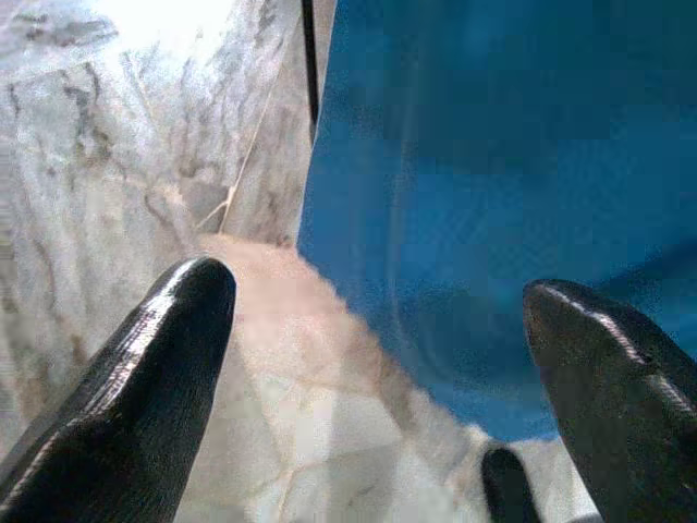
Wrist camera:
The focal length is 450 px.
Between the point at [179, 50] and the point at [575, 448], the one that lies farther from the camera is the point at [179, 50].
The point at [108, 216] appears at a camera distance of 725 millimeters.
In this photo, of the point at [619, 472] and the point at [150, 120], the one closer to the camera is the point at [619, 472].
